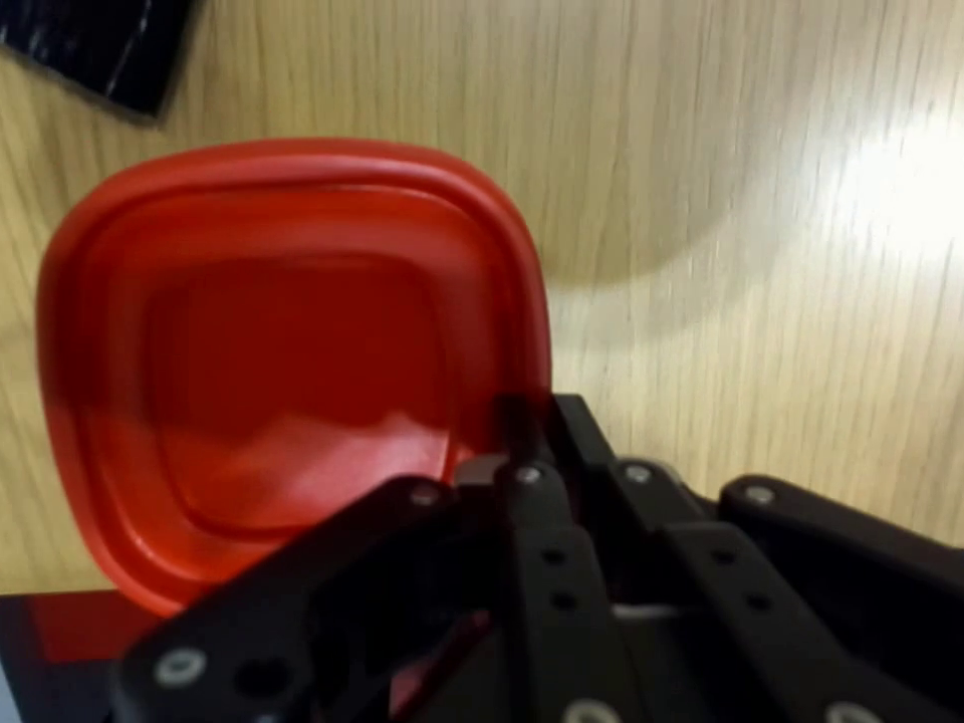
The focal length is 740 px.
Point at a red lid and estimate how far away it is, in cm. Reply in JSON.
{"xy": [292, 324], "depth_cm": 18.0}
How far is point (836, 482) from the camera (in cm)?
29.7
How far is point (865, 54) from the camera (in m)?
0.234
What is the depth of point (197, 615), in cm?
9.3
